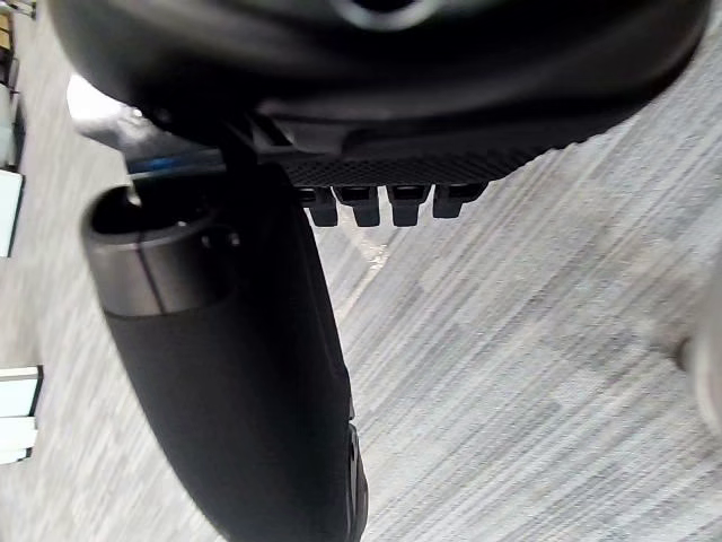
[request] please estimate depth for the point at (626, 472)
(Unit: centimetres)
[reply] 48.6
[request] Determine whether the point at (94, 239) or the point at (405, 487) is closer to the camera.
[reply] point at (94, 239)
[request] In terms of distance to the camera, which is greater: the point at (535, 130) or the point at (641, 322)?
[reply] point at (641, 322)
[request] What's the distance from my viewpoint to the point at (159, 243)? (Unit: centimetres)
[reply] 4.2
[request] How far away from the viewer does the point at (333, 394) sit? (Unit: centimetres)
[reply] 6.4
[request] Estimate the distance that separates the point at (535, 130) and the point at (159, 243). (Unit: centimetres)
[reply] 5.3
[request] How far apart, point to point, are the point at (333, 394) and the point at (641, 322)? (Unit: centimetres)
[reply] 58.6
